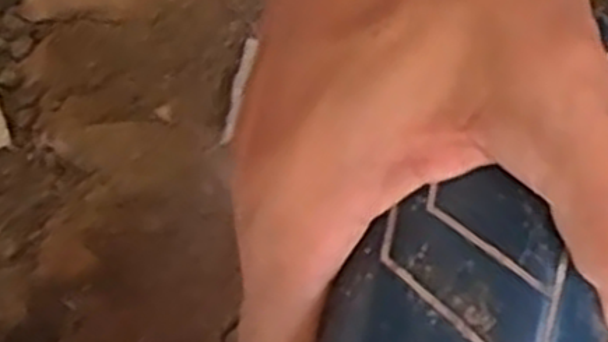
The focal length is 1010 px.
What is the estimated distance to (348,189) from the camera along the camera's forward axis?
0.22 meters

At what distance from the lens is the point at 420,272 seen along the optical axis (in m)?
0.21

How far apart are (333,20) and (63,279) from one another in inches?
8.65

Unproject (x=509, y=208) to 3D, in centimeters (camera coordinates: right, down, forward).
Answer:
(4.4, 0.8, 21.6)

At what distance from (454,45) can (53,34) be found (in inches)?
11.29

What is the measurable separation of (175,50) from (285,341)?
0.822 ft

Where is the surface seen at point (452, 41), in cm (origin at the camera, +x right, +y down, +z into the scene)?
(3.1, -2.7, 20.7)

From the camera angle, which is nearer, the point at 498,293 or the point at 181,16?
the point at 498,293

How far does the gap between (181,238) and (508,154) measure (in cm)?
22.1

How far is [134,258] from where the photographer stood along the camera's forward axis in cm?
40.2

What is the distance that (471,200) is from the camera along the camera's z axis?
21.7 centimetres

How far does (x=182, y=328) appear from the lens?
393 millimetres

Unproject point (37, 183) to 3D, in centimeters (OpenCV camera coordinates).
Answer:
(-10.9, 0.5, 41.9)

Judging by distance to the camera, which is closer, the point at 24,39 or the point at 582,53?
the point at 582,53

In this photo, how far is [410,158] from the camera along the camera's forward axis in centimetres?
21.7

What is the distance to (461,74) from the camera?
0.21 m

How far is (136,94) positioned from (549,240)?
0.27 m

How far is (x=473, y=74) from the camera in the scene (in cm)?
20.9

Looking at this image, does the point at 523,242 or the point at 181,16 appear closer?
the point at 523,242

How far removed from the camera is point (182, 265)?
40.2 centimetres

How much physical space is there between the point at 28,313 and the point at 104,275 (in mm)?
30
